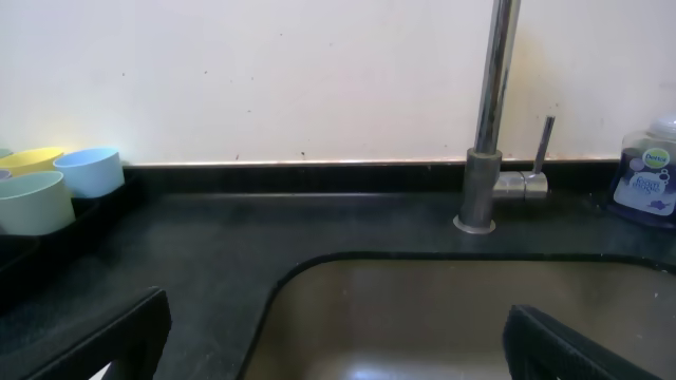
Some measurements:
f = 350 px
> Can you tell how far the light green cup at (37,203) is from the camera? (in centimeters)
Approximately 38.3 cm
